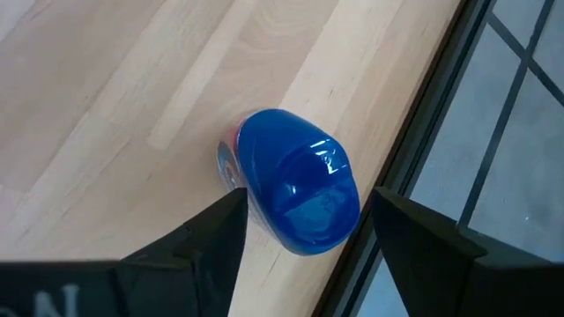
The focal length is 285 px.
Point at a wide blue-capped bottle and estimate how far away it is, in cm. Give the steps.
Pixel: (295, 180)
Endpoints: (245, 120), (348, 236)
Size in pixels = sqrt((348 - 245)^2 + (236 - 120)^2) = 155 px
Physical size: about 6.6 cm
Distance = focal length * physical size / size in pixels = 285 * 6.6 / 155 = 12.1 cm
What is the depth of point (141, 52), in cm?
16.3
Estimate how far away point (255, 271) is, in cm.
19.0
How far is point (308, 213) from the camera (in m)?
0.11
